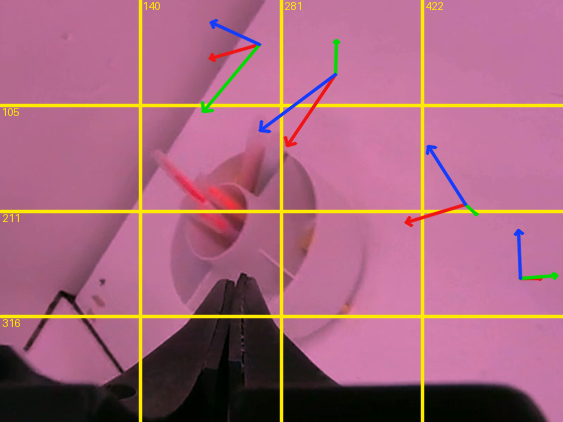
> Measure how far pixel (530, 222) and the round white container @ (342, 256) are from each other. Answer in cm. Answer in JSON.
{"value_cm": 13.4}
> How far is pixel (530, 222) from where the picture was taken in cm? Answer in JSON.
{"value_cm": 38.3}
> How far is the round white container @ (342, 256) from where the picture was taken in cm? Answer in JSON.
{"value_cm": 40.1}
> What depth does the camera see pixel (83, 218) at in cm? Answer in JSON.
{"value_cm": 65.4}
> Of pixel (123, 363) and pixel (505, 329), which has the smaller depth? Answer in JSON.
{"value": "pixel (505, 329)"}
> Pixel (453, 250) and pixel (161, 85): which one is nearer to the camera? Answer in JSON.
{"value": "pixel (453, 250)"}
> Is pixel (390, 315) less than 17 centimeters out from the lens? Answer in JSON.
{"value": false}
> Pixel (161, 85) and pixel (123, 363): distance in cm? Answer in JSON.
{"value_cm": 33.2}
